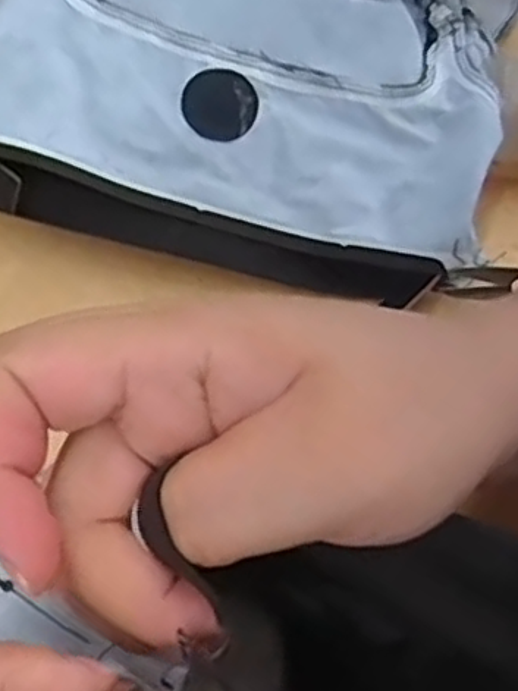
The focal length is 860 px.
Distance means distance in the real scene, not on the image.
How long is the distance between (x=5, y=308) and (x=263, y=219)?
0.142m

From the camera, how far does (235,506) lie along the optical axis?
16.1 cm

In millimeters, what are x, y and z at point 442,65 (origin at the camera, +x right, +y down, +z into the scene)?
(98, -150, 448)

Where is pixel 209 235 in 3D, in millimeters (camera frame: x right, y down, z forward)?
(-25, -57, 442)

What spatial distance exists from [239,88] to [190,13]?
0.050 metres

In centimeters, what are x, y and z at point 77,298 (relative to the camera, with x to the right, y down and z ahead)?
(-9.5, -2.5, 45.5)

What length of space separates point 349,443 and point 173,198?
29.9 cm

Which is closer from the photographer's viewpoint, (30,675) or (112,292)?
(30,675)

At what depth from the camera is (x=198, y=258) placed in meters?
0.447

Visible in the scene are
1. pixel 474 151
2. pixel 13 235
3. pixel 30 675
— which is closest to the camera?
pixel 30 675

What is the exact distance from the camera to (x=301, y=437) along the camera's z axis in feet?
0.524

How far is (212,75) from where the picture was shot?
44.1 centimetres

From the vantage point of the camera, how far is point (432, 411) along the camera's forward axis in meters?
0.173

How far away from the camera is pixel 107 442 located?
17.4 cm

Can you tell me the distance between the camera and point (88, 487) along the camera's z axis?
0.563 feet

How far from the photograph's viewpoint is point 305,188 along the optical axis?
0.438 m

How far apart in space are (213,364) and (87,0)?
342 millimetres

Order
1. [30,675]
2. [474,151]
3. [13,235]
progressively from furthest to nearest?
[13,235] → [474,151] → [30,675]

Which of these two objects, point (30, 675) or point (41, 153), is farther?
point (41, 153)

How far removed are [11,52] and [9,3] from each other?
0.027 meters

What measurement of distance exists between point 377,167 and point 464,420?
0.281 meters

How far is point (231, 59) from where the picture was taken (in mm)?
441
